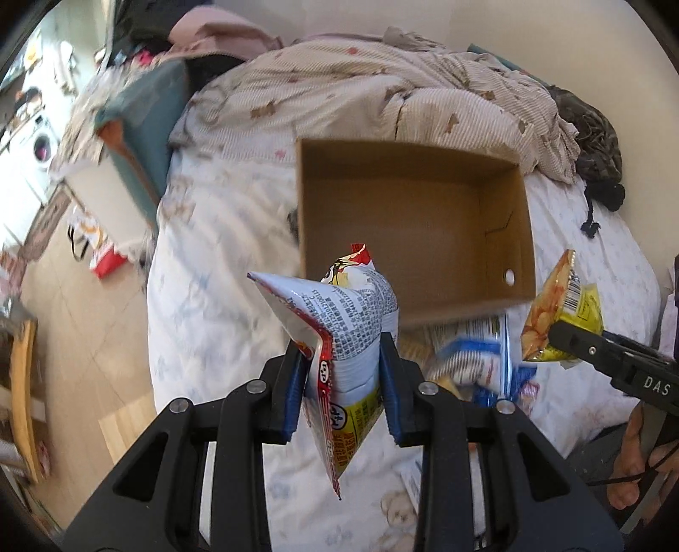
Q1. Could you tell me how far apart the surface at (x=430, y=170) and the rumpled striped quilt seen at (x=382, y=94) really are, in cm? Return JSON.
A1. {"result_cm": 29.8}

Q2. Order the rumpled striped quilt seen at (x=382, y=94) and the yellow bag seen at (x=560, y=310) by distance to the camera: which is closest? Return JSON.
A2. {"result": "yellow bag"}

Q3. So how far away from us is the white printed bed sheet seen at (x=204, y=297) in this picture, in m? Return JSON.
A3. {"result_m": 0.313}

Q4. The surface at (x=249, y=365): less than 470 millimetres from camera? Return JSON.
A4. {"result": true}

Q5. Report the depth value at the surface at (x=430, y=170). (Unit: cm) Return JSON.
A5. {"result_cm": 30.3}

